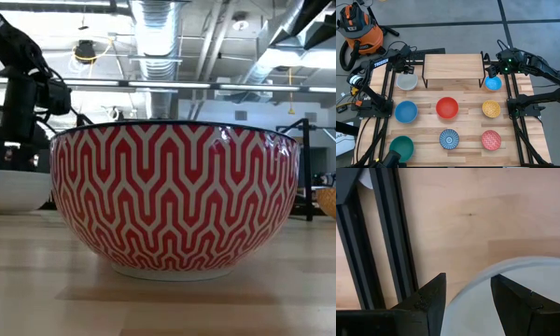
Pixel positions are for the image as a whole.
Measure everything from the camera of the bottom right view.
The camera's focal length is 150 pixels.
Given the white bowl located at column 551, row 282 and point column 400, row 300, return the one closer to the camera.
the white bowl located at column 551, row 282
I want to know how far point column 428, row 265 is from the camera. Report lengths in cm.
18.6 cm
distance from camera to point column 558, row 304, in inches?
2.4 in
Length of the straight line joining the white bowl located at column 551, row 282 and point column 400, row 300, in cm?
17.6 cm
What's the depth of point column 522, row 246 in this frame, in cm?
15.9 cm
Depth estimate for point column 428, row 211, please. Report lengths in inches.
6.8 in
